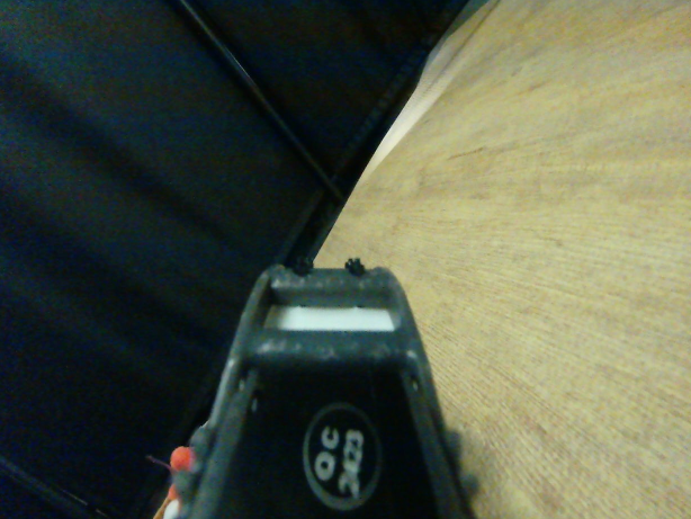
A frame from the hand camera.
Report the depth value at the wooden floor at (x=548, y=276). Answer in mm. roughly 204 millimetres
From where this photo was taken, how far away is point (x=689, y=391) (mm)? roughly 132 millimetres
Quick one: depth of point (x=165, y=309) (mm)? roughly 569 millimetres
Depth of the black curtain at (x=122, y=218) from the viewer (mm)? roughly 523 millimetres
Measured from the camera, is point (x=627, y=170) farther than point (x=11, y=60)? no
